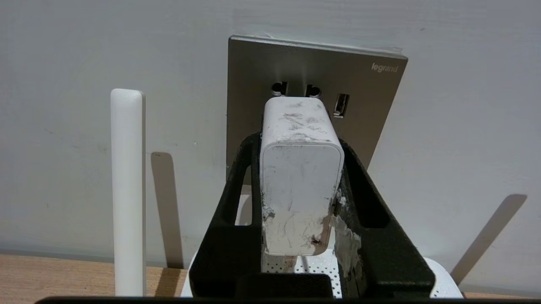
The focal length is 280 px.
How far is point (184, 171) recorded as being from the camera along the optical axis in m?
0.198

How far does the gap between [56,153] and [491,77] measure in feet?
0.934

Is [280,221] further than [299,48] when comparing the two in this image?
No

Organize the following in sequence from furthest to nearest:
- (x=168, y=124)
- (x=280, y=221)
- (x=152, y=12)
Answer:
(x=168, y=124)
(x=152, y=12)
(x=280, y=221)

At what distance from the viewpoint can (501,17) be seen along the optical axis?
0.143 meters

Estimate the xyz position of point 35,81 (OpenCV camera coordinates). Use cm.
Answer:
(-13.7, -4.4, 15.8)

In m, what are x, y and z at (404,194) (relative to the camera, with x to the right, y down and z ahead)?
(0.106, 0.030, 0.215)

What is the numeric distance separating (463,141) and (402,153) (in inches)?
1.60

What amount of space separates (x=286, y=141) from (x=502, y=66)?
0.153m

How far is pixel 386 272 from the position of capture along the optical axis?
0.065 meters

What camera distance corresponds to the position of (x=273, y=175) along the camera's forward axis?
9.9 cm

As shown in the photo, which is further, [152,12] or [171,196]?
[171,196]

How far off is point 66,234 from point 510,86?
34.7 cm

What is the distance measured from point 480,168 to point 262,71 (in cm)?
17.3

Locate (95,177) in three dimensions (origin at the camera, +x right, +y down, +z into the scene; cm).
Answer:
(-12.8, 1.6, 19.9)

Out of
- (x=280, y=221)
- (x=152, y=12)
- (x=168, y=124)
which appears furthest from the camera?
(x=168, y=124)

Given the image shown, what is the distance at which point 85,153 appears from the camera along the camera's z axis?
0.187 m

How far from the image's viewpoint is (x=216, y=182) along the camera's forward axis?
0.673 ft

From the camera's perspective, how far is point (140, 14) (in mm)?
139

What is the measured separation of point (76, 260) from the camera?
0.241 metres

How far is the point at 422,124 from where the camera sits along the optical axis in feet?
0.591

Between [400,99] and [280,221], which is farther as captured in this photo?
[400,99]

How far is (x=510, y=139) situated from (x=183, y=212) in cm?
24.5
